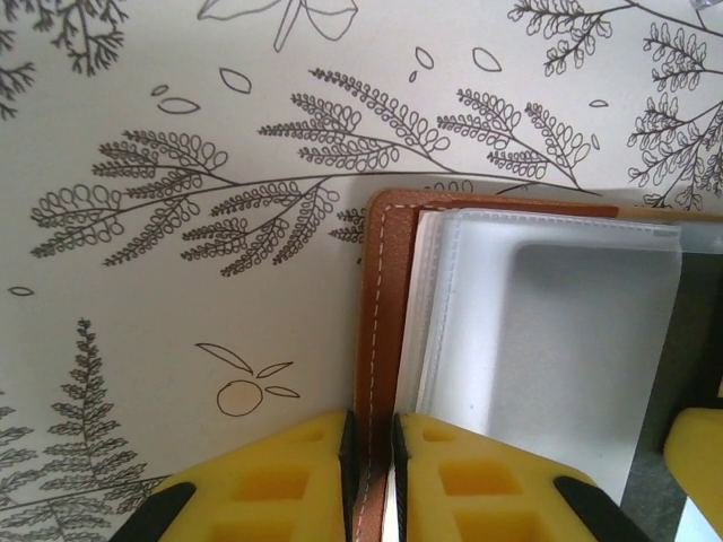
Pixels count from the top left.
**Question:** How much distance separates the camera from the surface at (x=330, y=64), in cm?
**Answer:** ~7.7 cm

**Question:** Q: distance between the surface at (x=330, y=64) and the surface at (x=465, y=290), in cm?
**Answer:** ~5.0 cm

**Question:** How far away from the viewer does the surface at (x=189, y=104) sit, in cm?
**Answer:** ~7.2 cm

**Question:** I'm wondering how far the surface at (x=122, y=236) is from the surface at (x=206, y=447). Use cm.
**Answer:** ~4.4 cm

